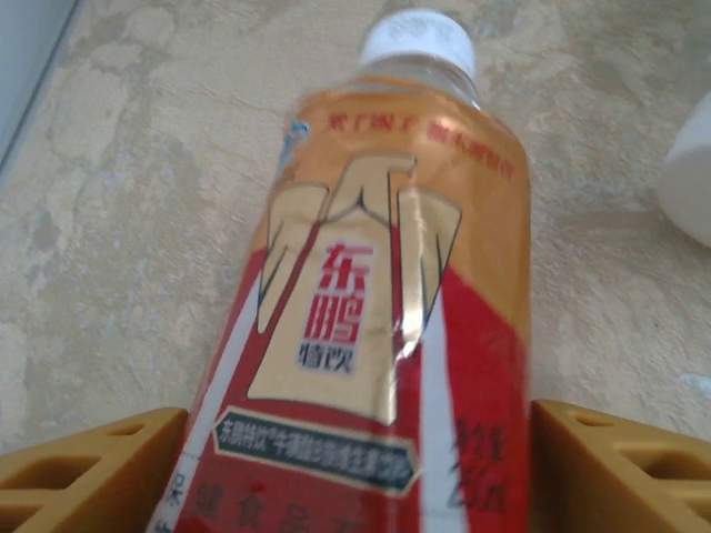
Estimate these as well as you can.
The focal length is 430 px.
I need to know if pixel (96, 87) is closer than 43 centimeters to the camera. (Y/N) Y
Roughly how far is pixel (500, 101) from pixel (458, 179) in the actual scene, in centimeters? Around 8.4 centimeters.
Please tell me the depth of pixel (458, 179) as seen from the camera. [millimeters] The camera is 67 millimeters from pixel (458, 179).
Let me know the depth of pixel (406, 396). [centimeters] I'd estimate 5.5 centimeters.
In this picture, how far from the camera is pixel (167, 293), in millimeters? 150 millimeters.
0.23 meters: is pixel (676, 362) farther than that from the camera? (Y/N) N
